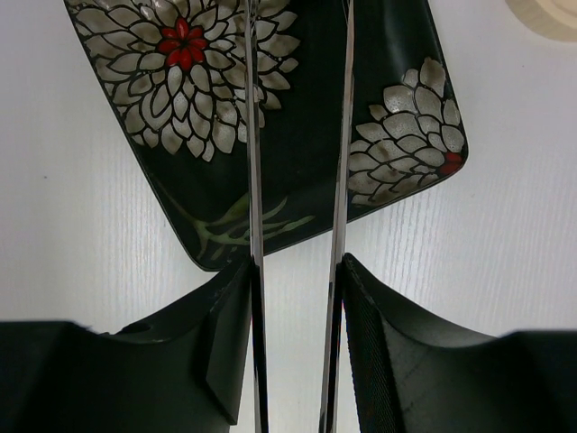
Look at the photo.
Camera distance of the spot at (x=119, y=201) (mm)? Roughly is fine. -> about 245 mm
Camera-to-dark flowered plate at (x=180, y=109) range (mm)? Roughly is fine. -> about 223 mm
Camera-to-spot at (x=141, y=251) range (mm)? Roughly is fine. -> about 253 mm
